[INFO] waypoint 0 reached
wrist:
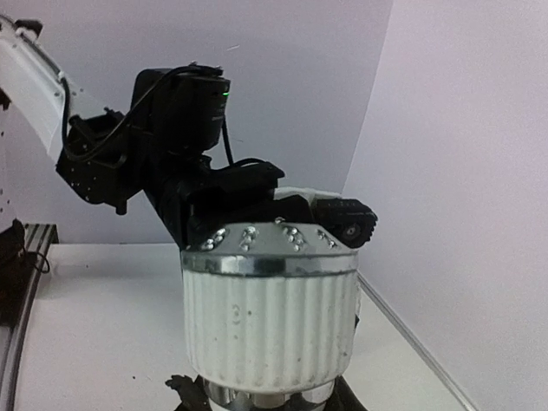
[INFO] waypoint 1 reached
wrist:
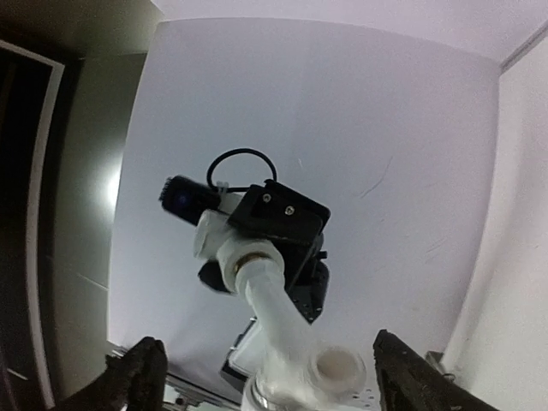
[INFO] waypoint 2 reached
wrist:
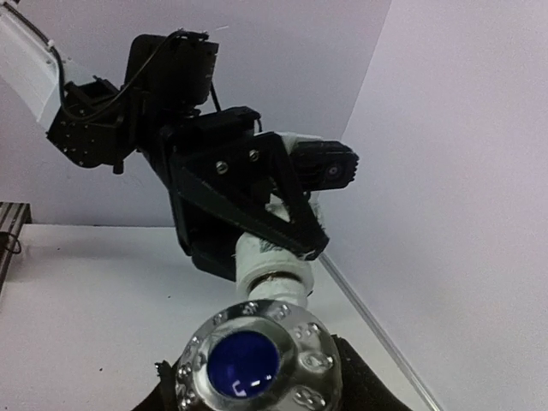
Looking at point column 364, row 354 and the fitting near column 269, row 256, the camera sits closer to the fitting near column 269, row 256.
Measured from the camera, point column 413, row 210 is 550 mm away.
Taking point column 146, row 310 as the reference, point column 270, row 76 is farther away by 141 mm.
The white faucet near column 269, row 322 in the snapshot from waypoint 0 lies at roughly 54 mm from the camera.
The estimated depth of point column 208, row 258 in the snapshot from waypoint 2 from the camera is 181 mm.
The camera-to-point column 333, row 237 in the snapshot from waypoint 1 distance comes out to 652 mm.
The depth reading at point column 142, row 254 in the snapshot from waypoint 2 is 574 mm.
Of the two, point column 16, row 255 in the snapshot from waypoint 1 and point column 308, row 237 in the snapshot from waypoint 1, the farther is point column 16, row 255 in the snapshot from waypoint 1.
